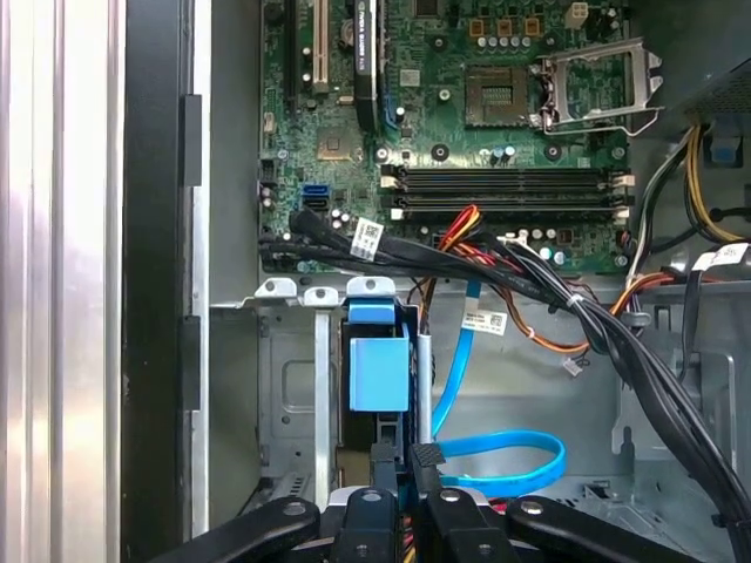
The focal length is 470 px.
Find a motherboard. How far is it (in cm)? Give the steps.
Position in the image: (411, 110)
Edges: (262, 129), (627, 138)
Size in pixels = √((627 − 262)² + (138 − 129)²) = 365 px
Physical size ≈ 24.1 cm
Distance from the camera = focal length × physical size / size in pixels = 470 × 24.1 / 365 = 31.0 cm
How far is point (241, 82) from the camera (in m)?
0.269
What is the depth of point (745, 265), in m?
0.212
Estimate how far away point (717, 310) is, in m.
0.224
